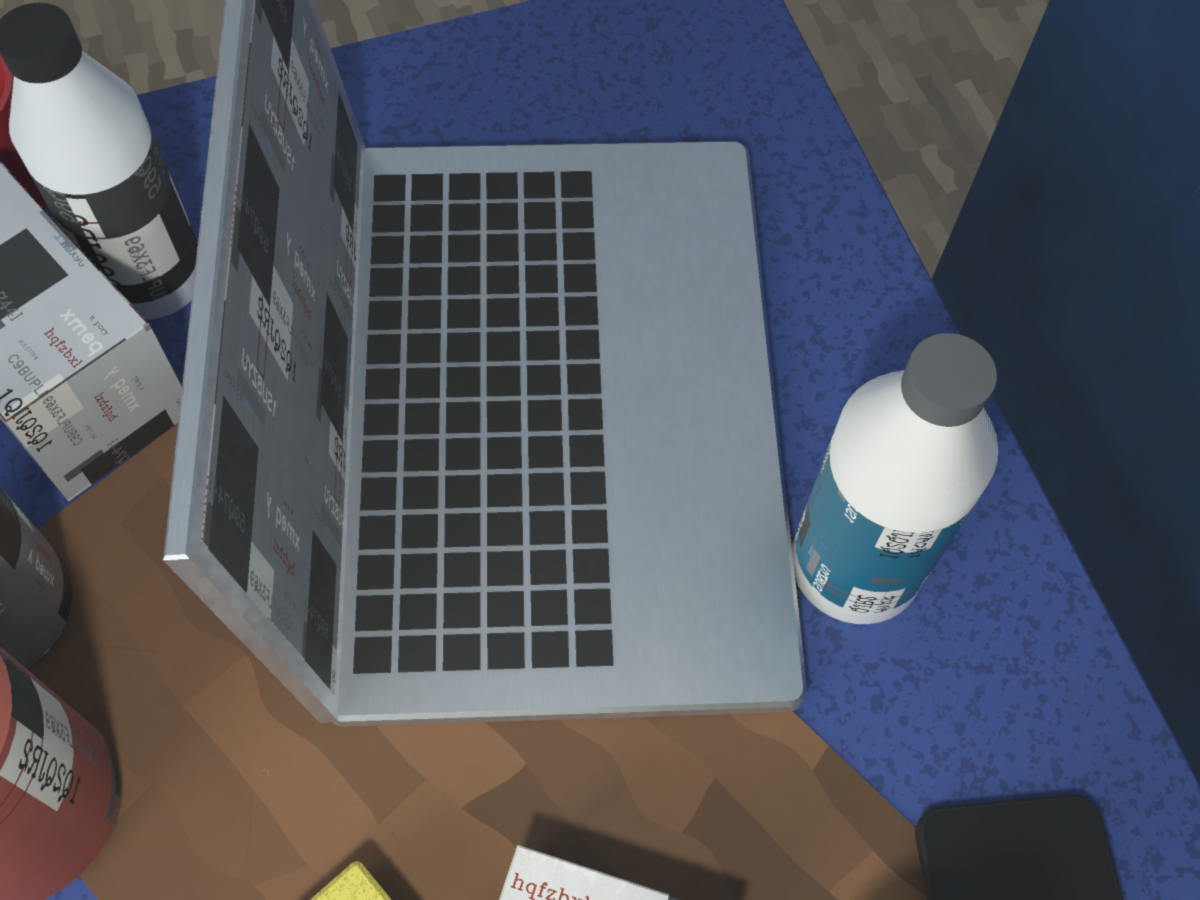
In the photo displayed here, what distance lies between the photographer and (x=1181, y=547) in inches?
39.24

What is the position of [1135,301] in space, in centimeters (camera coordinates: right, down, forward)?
(37.5, -10.4, 96.3)

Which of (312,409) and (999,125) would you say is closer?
(312,409)

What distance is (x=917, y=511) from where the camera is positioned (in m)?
0.51

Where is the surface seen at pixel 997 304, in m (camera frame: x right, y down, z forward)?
(0.336, -0.123, 1.161)

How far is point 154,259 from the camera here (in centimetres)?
64.1

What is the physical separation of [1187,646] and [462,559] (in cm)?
65.9

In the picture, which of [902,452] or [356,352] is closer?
[902,452]

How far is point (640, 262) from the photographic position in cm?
68.2

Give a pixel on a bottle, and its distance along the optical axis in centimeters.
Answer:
(97, 161), 57.4 centimeters

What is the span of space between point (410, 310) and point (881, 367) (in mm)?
232

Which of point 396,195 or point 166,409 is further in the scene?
point 396,195

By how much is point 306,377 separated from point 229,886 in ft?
0.69

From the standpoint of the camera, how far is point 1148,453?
1003 millimetres

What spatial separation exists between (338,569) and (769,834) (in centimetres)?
21.4

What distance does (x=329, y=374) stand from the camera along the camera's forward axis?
0.60 m

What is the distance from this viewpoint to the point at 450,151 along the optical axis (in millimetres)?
711

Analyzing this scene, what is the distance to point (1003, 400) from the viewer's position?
3.942 feet
